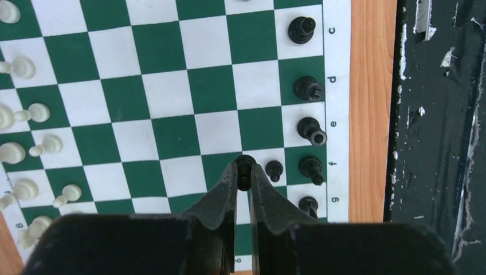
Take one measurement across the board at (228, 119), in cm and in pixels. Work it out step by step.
Actual size ≈ 26.0 cm
Edges: (49, 119), (348, 119)
Size in pixels = 348 - 49 = 299 px
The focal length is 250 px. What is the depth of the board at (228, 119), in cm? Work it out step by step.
Depth = focal length × actual size / size in pixels = 250 × 26.0 / 299 = 21.7 cm
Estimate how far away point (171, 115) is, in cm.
21.2
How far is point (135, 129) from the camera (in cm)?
21.6
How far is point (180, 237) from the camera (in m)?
0.03
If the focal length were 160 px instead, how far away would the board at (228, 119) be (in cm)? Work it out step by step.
Depth = focal length × actual size / size in pixels = 160 × 26.0 / 299 = 13.9 cm
